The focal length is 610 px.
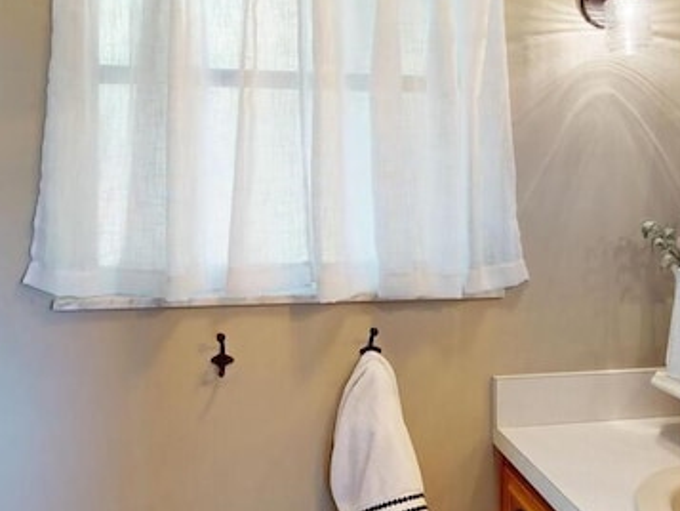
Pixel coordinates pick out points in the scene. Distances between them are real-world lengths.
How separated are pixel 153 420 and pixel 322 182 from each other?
666 mm

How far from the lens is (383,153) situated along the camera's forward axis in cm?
139

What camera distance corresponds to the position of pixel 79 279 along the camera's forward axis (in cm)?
135

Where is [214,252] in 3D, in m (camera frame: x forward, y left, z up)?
(1.41, 0.28, 0.01)

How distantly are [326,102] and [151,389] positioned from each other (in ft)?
2.51

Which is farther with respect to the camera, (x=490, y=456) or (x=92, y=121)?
(x=490, y=456)

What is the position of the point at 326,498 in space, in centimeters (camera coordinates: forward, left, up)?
(152, 3, -57)

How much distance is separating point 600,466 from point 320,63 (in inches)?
42.0

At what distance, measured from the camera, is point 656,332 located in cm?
160

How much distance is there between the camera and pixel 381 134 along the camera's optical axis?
1386 millimetres

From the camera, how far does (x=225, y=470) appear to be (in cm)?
149

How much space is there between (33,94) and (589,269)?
1403 mm

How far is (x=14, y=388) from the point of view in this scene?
4.62 ft

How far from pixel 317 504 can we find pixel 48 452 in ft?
2.03

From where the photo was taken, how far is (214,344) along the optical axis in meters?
1.45

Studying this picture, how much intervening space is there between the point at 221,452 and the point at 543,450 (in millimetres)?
740

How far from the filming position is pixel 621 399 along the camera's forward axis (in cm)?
159

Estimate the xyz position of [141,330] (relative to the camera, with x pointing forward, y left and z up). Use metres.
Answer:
(1.43, 0.45, -0.16)

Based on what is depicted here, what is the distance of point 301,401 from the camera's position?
1491 mm
